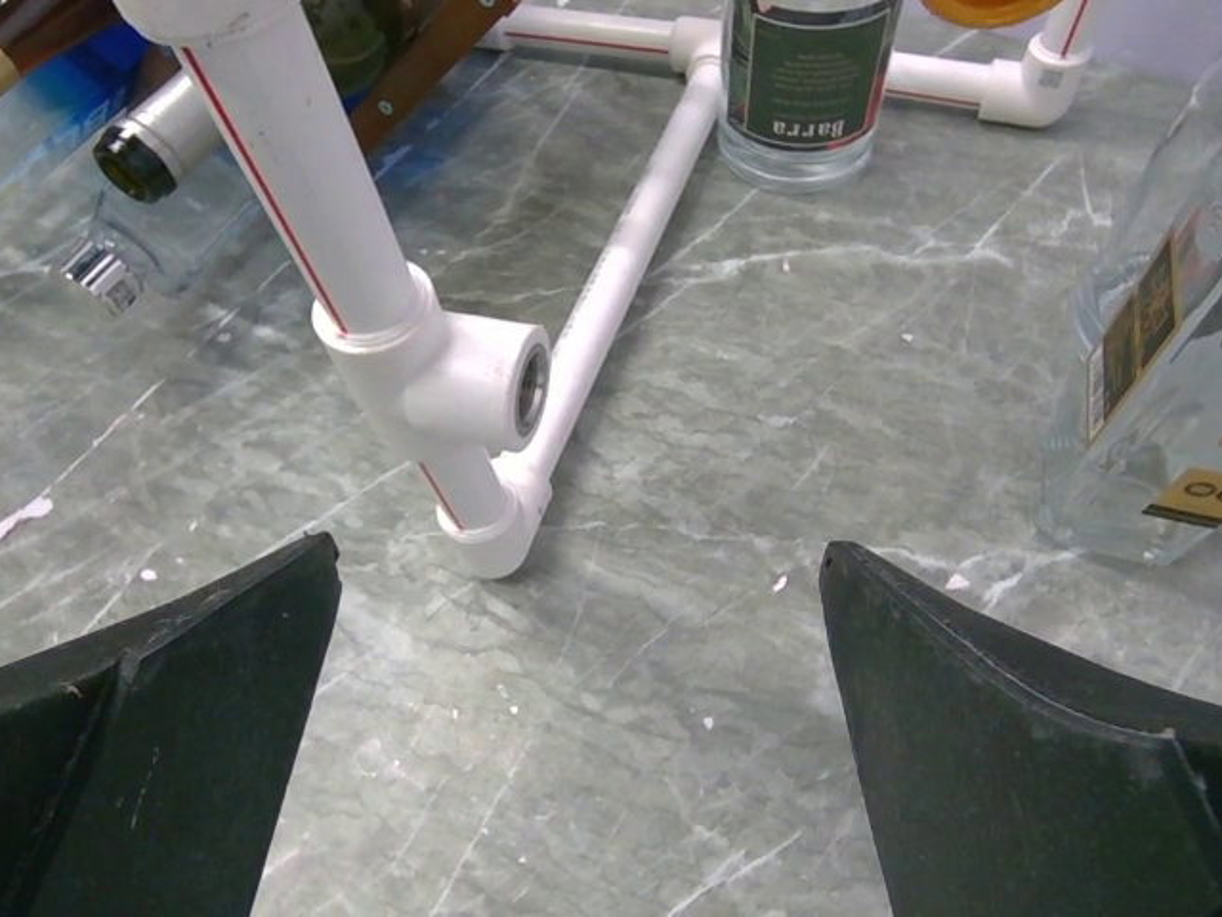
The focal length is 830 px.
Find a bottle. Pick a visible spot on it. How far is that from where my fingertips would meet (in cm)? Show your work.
Where the fingertips would meet: pixel (574, 559), depth ≈ 14.9 cm
Bottle: pixel (802, 46), depth ≈ 40.8 cm
Forward = object depth − fingertip depth = 40.8 − 14.9 = 25.9 cm
Right of the fingertips ≈ 10.3 cm
Down from the fingertips ≈ -22.1 cm
Distance = √(forward² + right² + down²) = √(25.9² + 10.3² + (-22.1)²) = 35.6 cm
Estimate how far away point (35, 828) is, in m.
0.073
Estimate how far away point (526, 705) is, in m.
0.340
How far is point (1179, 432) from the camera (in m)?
0.277
